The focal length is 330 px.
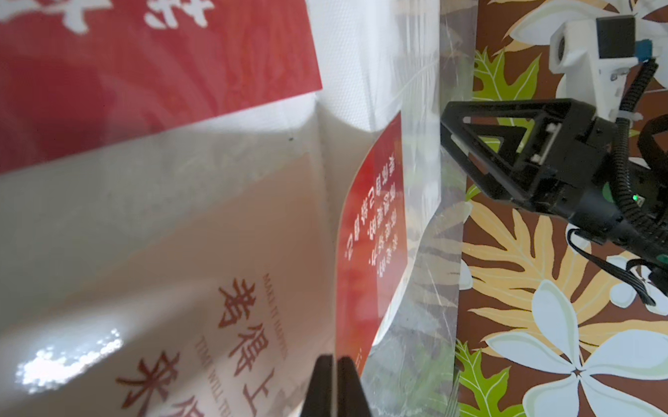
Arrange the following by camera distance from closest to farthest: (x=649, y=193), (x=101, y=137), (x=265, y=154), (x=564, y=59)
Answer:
1. (x=101, y=137)
2. (x=265, y=154)
3. (x=649, y=193)
4. (x=564, y=59)

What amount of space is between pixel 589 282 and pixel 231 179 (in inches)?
24.74

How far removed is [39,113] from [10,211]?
0.015 m

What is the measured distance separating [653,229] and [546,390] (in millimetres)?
499

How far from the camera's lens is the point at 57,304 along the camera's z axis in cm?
6.1

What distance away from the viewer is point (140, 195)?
0.227 feet

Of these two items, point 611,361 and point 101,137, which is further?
point 611,361

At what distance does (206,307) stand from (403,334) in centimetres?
24.9

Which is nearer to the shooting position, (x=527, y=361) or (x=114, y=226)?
(x=114, y=226)

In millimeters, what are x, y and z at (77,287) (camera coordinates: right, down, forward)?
(-48, 14, 63)

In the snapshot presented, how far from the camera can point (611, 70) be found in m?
0.234

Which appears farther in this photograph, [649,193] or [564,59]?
[564,59]

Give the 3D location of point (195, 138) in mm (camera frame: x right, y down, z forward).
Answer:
(-32, -15, 76)

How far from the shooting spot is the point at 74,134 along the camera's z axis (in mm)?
58

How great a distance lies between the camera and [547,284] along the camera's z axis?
564mm

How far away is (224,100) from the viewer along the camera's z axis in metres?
0.080

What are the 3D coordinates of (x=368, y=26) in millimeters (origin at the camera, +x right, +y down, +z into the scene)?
(13, -67, 128)

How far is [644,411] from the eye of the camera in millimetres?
533

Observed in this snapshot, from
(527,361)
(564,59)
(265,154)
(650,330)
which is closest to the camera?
(265,154)

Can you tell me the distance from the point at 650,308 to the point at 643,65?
42.5 centimetres

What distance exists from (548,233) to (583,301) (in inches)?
4.44

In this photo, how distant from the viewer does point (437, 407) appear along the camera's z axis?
1.655 ft

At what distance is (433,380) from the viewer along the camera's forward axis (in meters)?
0.460
